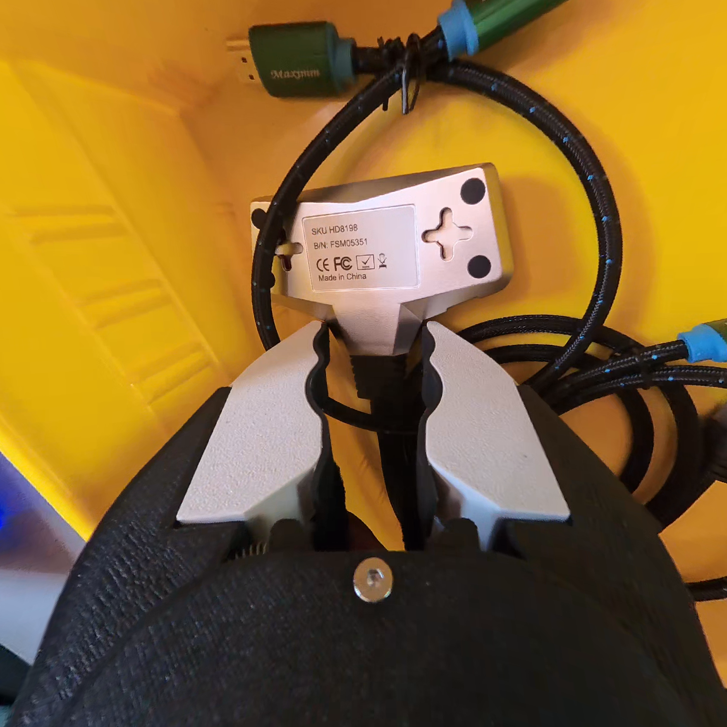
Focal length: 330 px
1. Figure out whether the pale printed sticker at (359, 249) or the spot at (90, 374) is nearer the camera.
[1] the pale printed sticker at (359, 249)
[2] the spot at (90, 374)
[2]
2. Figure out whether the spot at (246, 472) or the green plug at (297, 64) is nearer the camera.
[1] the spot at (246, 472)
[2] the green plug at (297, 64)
[1]
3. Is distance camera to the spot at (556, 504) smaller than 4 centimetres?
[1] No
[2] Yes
[1]
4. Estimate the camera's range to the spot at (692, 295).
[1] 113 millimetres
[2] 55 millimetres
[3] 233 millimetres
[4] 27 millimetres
[1]
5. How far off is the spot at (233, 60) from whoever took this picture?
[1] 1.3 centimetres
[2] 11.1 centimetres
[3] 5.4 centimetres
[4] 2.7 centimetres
[2]
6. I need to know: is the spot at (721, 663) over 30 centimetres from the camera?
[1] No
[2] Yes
[1]
